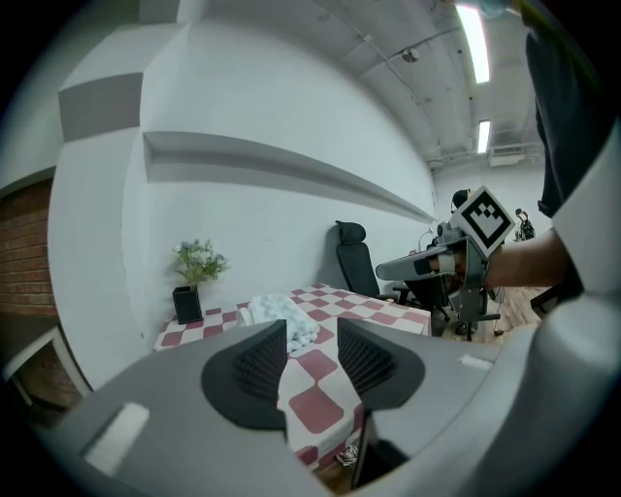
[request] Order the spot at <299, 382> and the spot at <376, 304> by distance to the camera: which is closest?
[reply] the spot at <299, 382>
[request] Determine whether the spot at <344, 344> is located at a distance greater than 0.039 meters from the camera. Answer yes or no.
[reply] yes
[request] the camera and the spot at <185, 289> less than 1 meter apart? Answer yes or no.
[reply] yes
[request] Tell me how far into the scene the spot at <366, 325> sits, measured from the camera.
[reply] around 0.095 meters
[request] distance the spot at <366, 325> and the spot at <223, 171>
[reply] around 0.828 meters
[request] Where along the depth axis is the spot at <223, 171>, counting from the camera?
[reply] around 0.620 meters
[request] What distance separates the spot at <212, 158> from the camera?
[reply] around 0.578 meters
